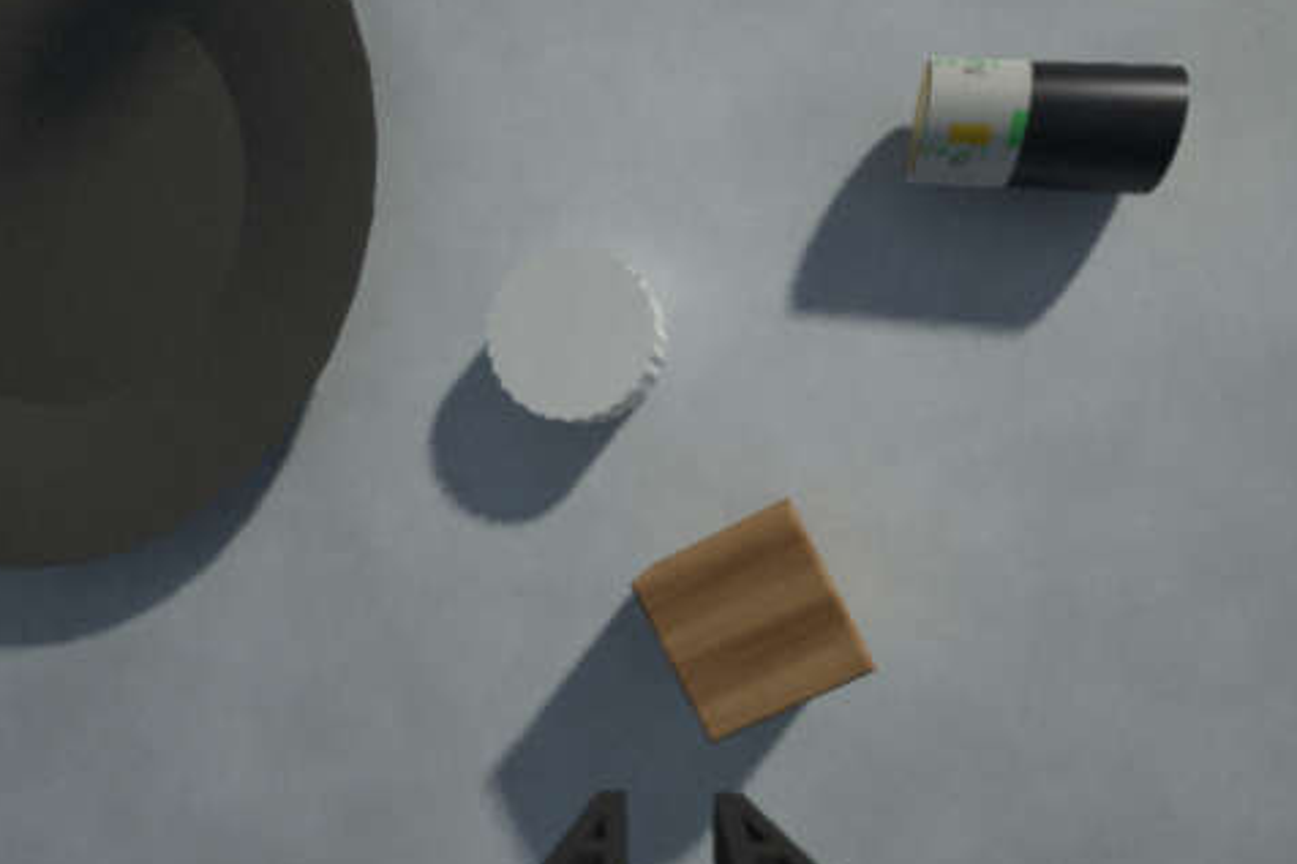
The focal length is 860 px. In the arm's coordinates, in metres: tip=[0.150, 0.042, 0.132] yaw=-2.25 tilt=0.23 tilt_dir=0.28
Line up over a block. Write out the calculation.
Block: pixel (753, 622)
Where the gripper would land: (705, 704)
Offset right in the image ≈ 0.012 m
Offset up in the image ≈ 0.029 m
Image right, in the arm's axes = (cos(yaw), sin(yaw)) = (cos(-2.25), sin(-2.25)) = (-0.628, -0.778)
Image up, in the arm's axes = (-sin(yaw), cos(yaw)) = (0.778, -0.628)
Move = offset right × image right + offset up × image up = 0.012 × (-0.628, -0.778) + 0.029 × (0.778, -0.628) = (0.015, -0.028) m
New position = tip + move = (0.150, 0.042) + (0.015, -0.028) = (0.165, 0.014) m
Length of the move = √(0.015² + (-0.028)²) = 0.032 m
Lined up already (within 0.02 m)? 0.032 ≥ 0.02, so no
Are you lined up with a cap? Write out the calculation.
Cap: pixel (576, 336)
Where the gripper would land: (705, 704)
Offset right in the image ≈ -0.031 m
Offset up in the image ≈ 0.091 m
Image right, in the arm's axes = (cos(yaw), sin(yaw)) = (cos(-2.25), sin(-2.25)) = (-0.628, -0.778)
Image up, in the arm's axes = (-sin(yaw), cos(yaw)) = (0.778, -0.628)
Move = offset right × image right + offset up × image up = -0.031 × (-0.628, -0.778) + 0.091 × (0.778, -0.628) = (0.090, -0.033) m
New position = tip + move = (0.150, 0.042) + (0.090, -0.033) = (0.240, 0.009) m
Length of the move = √(0.090² + (-0.033)²) = 0.096 m
Lined up (within 0.02 m)? 0.096 ≥ 0.02, so no
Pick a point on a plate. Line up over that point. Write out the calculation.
Plate: pixel (47, 178)
Where the gripper would land: (705, 704)
Offset right in the image ≈ -0.192 m
Offset up in the image ≈ 0.141 m
Image right, in the arm's axes = (cos(yaw), sin(yaw)) = (cos(-2.25), sin(-2.25)) = (-0.628, -0.778)
Image up, in the arm's axes = (-sin(yaw), cos(yaw)) = (0.778, -0.628)
Move = offset right × image right + offset up × image up = -0.192 × (-0.628, -0.778) + 0.141 × (0.778, -0.628) = (0.230, 0.061) m
New position = tip + move = (0.150, 0.042) + (0.230, 0.061) = (0.380, 0.103) m
Length of the move = √(0.230² + 0.061²) = 0.238 m
Lined up already (within 0.02 m)? 0.238 ≥ 0.02, so no
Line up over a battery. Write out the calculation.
Battery: pixel (1047, 124)
Where the gripper would land: (705, 704)
Offset right in the image ≈ 0.070 m
Offset up in the image ≈ 0.133 m
Image right, in the arm's axes = (cos(yaw), sin(yaw)) = (cos(-2.25), sin(-2.25)) = (-0.628, -0.778)
Image up, in the arm's axes = (-sin(yaw), cos(yaw)) = (0.778, -0.628)
Move = offset right × image right + offset up × image up = 0.070 × (-0.628, -0.778) + 0.133 × (0.778, -0.628) = (0.060, -0.138) m
New position = tip + move = (0.150, 0.042) + (0.060, -0.138) = (0.210, -0.096) m
Length of the move = √(0.060² + (-0.138)²) = 0.150 m
Lined up already (within 0.02 m)? 0.150 ≥ 0.02, so no
